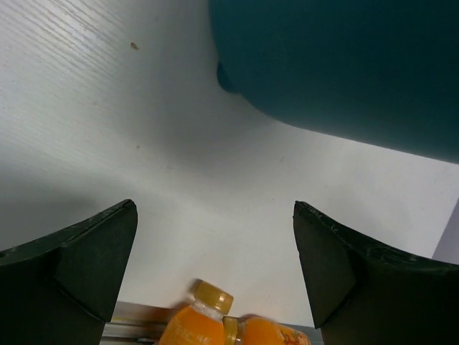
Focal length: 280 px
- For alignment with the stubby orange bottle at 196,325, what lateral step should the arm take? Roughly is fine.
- Should be 2 centimetres left.
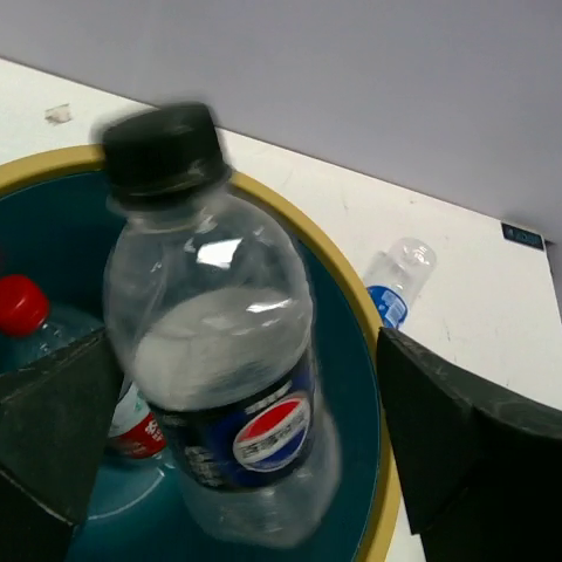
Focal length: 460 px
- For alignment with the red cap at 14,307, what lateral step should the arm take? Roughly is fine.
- Should be 13 centimetres left.
